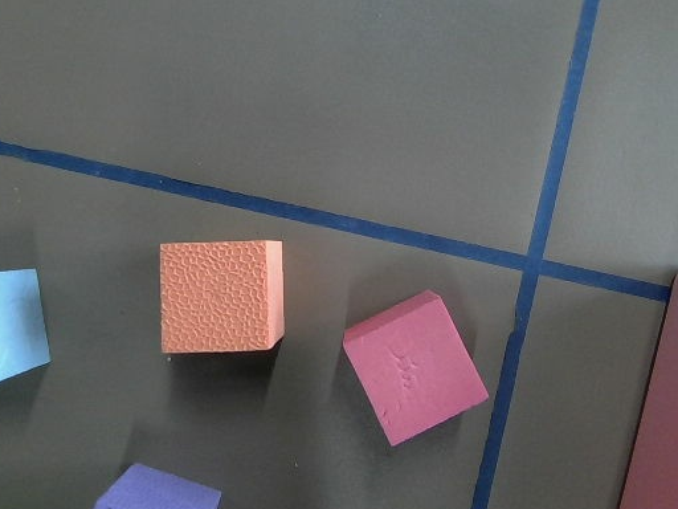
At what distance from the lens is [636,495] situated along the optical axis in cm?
37.4

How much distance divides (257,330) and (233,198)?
101 millimetres

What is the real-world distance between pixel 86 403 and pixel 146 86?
209mm

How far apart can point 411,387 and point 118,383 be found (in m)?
0.194

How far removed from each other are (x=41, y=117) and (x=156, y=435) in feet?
0.723

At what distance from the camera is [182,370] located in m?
0.399

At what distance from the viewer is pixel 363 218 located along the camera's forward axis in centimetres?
39.3

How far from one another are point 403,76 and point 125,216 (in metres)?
0.202

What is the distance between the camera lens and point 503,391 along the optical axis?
39.2 centimetres

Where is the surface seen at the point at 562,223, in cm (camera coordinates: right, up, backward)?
(14.2, 2.0, -38.8)

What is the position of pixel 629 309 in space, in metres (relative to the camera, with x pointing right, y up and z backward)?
(0.184, -0.035, -0.388)

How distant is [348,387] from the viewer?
39.5 cm

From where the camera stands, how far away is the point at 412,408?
0.335m

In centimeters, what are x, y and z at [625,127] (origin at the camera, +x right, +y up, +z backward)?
(18.2, 8.0, -38.6)

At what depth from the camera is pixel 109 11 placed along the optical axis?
395 mm

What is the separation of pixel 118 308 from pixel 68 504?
13.1 cm

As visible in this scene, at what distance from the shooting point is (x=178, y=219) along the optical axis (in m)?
0.397

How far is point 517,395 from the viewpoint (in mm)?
392
